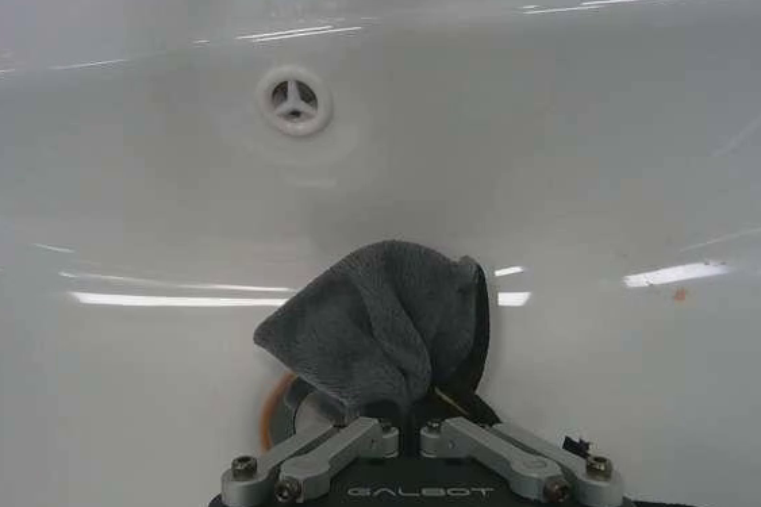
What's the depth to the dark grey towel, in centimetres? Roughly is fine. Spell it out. Eighteen centimetres.
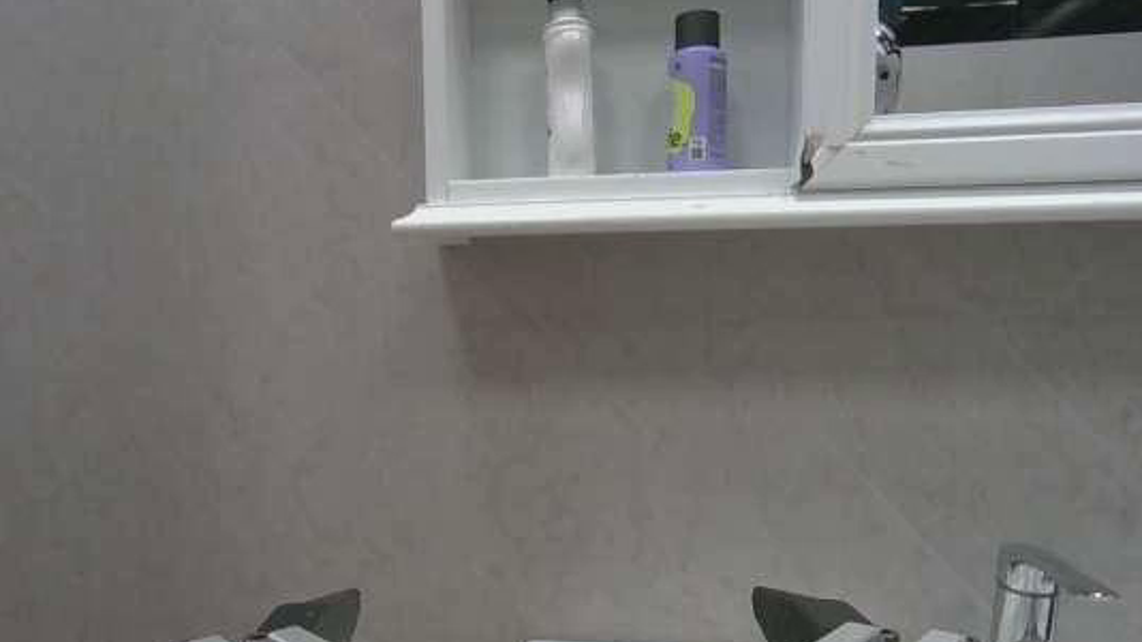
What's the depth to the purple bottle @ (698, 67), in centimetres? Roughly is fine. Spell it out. Sixty centimetres.
